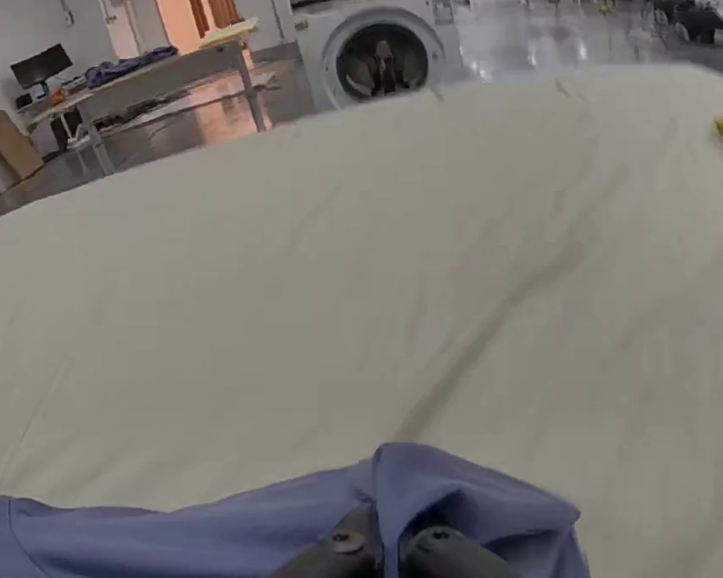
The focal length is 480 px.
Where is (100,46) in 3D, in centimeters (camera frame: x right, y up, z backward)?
(-350.2, 319.8, -528.4)

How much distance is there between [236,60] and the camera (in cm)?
159.7

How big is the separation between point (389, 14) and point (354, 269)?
1.51m

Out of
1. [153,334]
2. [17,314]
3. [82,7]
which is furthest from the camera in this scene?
[82,7]

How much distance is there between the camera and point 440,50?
5.443ft

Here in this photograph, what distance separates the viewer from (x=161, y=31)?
19.067ft

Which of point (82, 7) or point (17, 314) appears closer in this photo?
point (17, 314)

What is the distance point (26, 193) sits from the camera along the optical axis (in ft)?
13.20

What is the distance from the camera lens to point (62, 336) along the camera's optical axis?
46.7 centimetres

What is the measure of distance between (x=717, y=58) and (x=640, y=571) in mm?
4341

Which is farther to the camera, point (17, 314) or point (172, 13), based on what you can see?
point (172, 13)

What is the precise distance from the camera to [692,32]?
3.23 metres

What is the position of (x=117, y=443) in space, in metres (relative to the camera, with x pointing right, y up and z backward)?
(-0.188, -0.115, -0.326)

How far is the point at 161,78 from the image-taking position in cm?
157.9

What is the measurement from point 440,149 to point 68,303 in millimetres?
509

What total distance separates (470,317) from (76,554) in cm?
28.9

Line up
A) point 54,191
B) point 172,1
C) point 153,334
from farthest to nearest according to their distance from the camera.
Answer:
point 172,1 > point 54,191 > point 153,334

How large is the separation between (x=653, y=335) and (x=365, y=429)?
203 millimetres

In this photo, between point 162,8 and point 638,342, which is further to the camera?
point 162,8

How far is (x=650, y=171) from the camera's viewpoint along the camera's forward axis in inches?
17.89

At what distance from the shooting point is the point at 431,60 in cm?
168.4

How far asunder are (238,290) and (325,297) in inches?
3.84

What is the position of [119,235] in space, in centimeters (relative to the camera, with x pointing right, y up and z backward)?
(-35.7, 8.0, -65.3)
